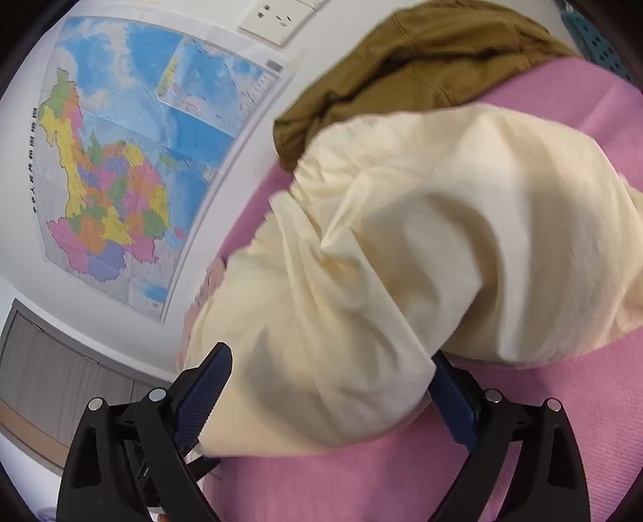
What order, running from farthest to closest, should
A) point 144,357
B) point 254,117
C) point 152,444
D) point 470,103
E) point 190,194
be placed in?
point 144,357 → point 190,194 → point 254,117 → point 470,103 → point 152,444

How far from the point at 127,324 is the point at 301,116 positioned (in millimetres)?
1097

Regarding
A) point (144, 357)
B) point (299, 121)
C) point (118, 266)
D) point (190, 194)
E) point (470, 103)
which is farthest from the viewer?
point (144, 357)

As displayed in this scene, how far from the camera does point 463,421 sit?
0.200 ft

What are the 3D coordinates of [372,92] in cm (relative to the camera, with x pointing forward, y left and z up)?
(19.9, -5.1, 19.0)

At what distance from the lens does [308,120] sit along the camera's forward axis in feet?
0.87

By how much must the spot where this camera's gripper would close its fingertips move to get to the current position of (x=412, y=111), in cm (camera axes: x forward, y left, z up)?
(5.2, -8.2, 19.0)

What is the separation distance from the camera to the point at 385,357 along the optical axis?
82mm

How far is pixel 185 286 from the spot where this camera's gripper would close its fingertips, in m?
0.66

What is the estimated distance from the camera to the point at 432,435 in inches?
3.89

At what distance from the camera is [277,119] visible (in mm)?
276

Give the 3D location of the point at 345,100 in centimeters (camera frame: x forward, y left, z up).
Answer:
(22.5, -2.5, 19.7)

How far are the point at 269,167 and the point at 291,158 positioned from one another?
0.10 m

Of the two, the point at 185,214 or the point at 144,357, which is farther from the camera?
the point at 144,357

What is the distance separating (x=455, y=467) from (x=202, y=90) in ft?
1.70

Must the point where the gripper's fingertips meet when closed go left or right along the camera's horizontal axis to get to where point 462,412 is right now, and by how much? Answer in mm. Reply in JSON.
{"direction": "right", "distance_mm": 45}

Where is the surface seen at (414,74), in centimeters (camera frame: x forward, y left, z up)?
(16.6, -8.9, 19.6)

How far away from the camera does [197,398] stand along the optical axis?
0.241 feet

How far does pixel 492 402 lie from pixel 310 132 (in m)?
0.32

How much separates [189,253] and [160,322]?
452 mm

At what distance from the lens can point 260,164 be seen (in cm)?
40.5

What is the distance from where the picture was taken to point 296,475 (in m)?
0.15

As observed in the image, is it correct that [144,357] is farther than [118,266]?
Yes

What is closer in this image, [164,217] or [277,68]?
[277,68]

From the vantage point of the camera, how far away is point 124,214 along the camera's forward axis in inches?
17.35

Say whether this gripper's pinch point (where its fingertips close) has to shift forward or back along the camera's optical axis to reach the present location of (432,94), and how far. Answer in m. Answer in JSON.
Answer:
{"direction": "forward", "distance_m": 0.035}

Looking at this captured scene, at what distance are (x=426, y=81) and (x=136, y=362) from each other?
69.79 inches
